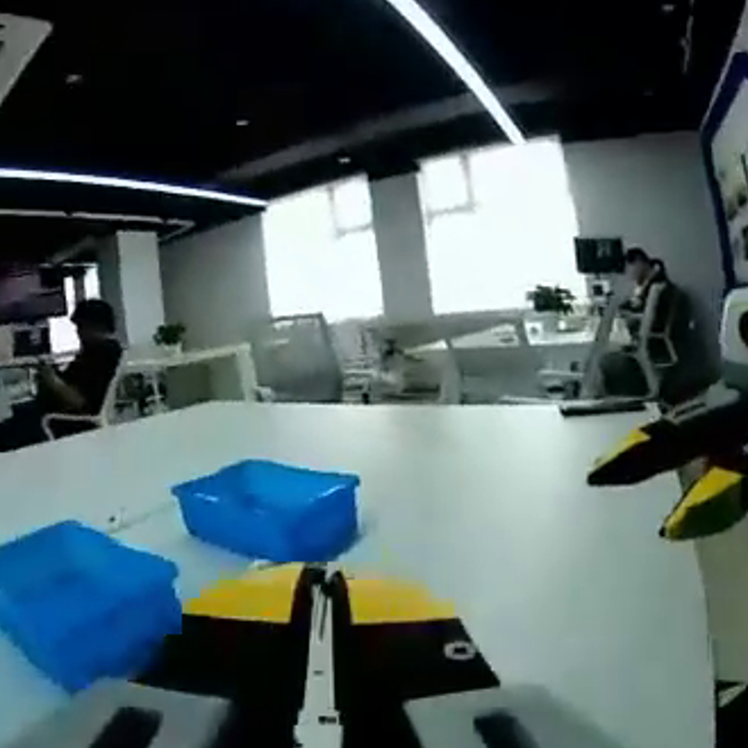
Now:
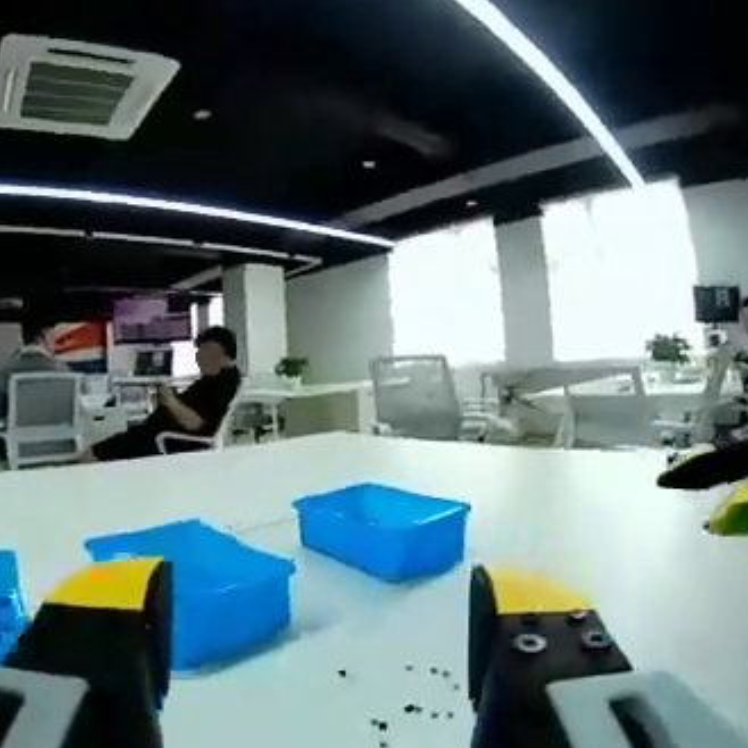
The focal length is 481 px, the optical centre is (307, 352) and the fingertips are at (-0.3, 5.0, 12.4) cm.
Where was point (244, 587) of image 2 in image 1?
[128, 597]
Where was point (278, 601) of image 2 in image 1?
[166, 607]
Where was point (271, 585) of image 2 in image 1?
[156, 591]
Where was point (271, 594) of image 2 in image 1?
[157, 600]
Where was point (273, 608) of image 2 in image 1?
[161, 616]
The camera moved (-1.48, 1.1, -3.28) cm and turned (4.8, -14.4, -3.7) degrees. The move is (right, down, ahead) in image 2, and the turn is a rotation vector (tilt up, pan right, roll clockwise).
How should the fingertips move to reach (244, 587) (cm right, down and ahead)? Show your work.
In image 1: (128, 597)
Lens distortion: too large to triangulate
Estimated depth: about 30.6 cm
Right of the camera: about -4.4 cm
Down from the camera: about 16.5 cm
Offset = (right, down, depth) - fingertips = (-4.4, 16.5, 30.6) - (-0.3, 5.0, 12.4) = (-4.1, 11.5, 18.2) cm
Between the fingers? no
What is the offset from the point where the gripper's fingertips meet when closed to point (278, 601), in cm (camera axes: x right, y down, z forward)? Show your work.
In image 1: (166, 607)
Lens distortion: too large to triangulate
Estimated depth: about 32.6 cm
Right of the camera: about -2.2 cm
Down from the camera: about 18.7 cm
Offset = (right, down, depth) - fingertips = (-2.2, 18.7, 32.6) - (-0.3, 5.0, 12.4) = (-1.9, 13.7, 20.2) cm
Between the fingers? no
